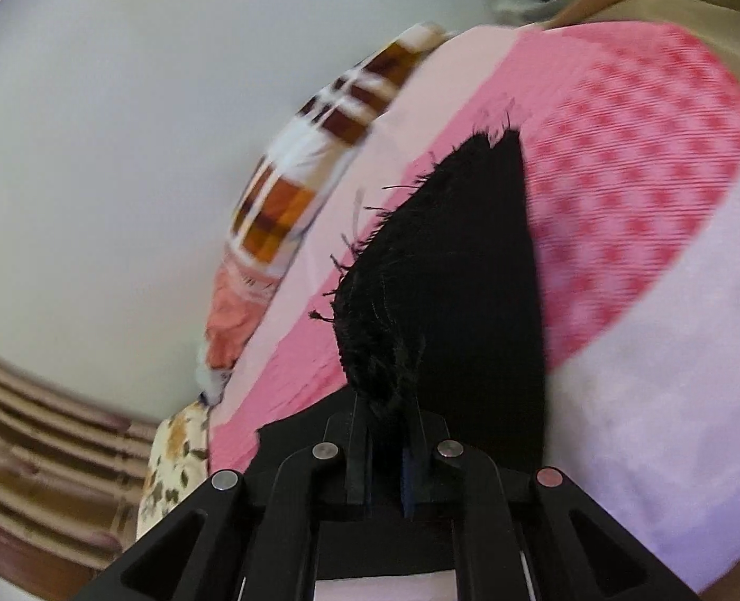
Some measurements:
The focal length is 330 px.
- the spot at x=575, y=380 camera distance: 0.15 metres
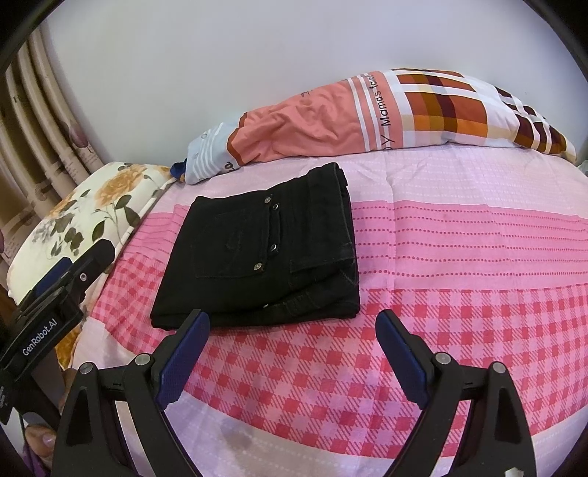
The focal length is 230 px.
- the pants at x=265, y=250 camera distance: 0.25 metres
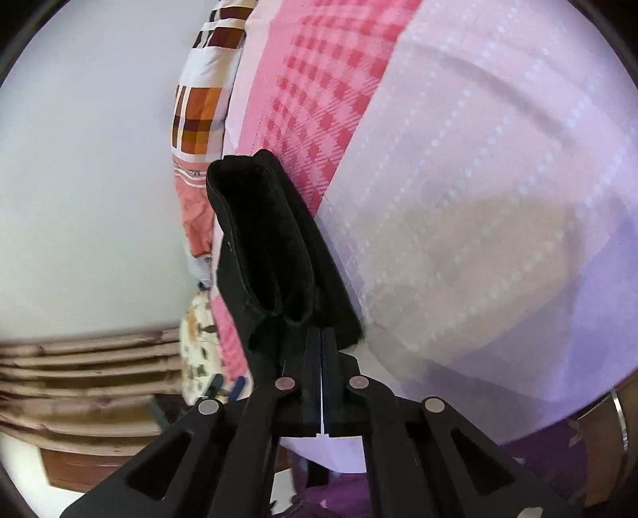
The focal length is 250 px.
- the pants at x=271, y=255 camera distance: 0.17 metres
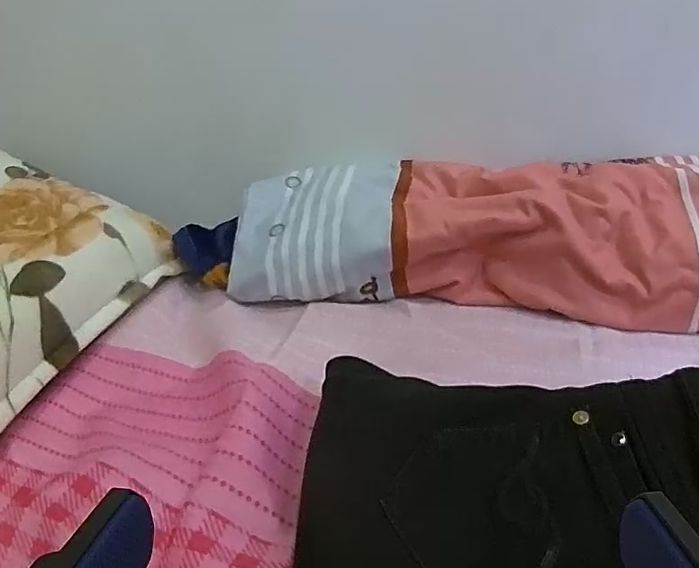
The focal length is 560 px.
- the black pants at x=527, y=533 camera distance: 0.24 metres
